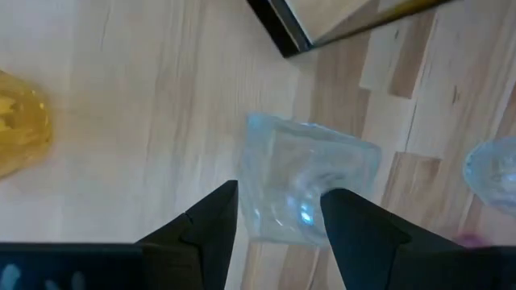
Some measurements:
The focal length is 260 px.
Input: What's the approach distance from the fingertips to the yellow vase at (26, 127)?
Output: 0.028 m
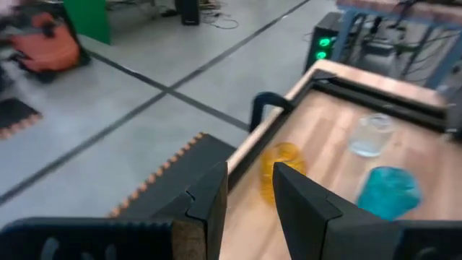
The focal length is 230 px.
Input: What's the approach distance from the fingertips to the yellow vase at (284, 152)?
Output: 0.222 m
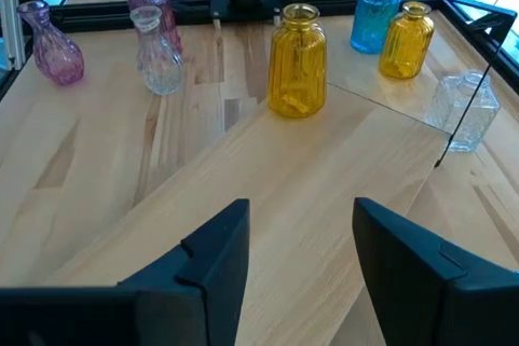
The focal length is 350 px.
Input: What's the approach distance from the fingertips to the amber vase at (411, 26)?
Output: 0.399 m
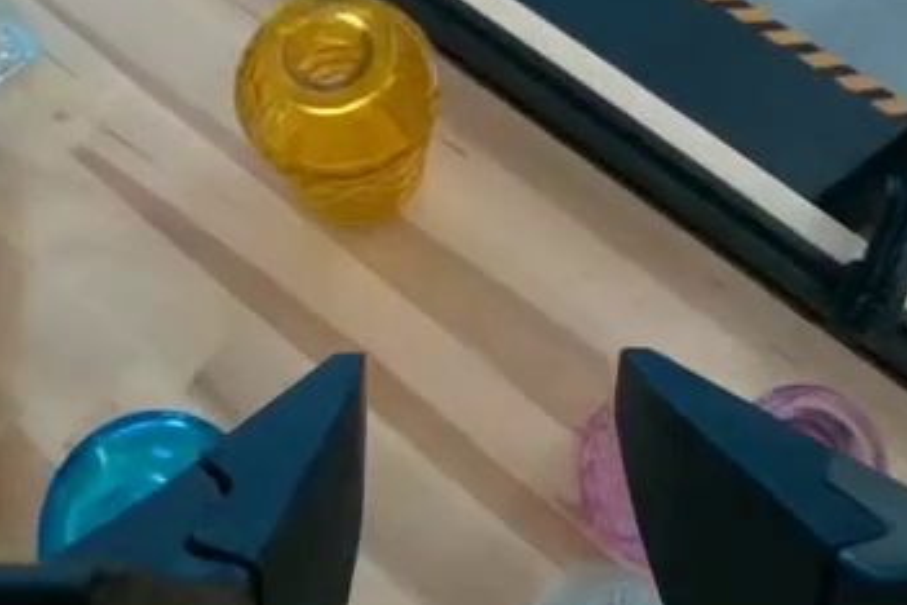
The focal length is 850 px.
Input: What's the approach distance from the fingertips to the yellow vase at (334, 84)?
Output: 0.182 m
